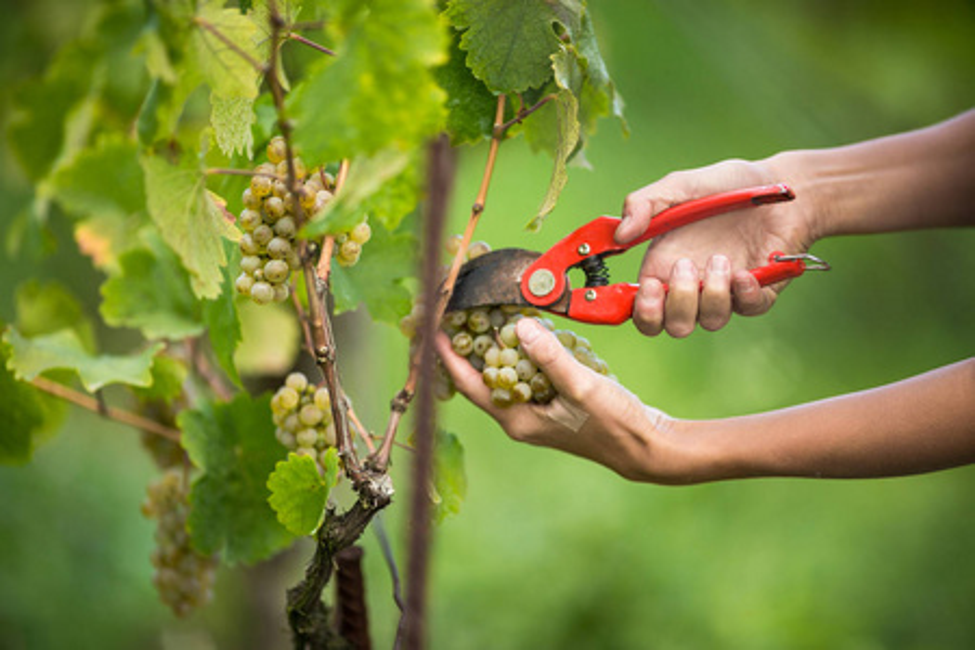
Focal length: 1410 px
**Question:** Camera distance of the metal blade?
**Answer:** Roughly 79.8 centimeters.

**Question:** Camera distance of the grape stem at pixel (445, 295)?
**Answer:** Roughly 76.8 centimeters.

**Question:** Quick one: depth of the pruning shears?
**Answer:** Roughly 84.4 centimeters.

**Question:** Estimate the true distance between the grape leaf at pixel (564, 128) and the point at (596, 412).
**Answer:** Roughly 16.0 centimeters.

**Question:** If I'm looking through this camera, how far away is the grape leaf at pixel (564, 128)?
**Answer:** Roughly 76.7 centimeters.

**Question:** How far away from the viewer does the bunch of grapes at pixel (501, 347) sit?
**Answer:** Roughly 80.2 centimeters.

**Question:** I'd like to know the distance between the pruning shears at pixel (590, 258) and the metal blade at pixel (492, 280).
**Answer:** Roughly 7.6 centimeters.

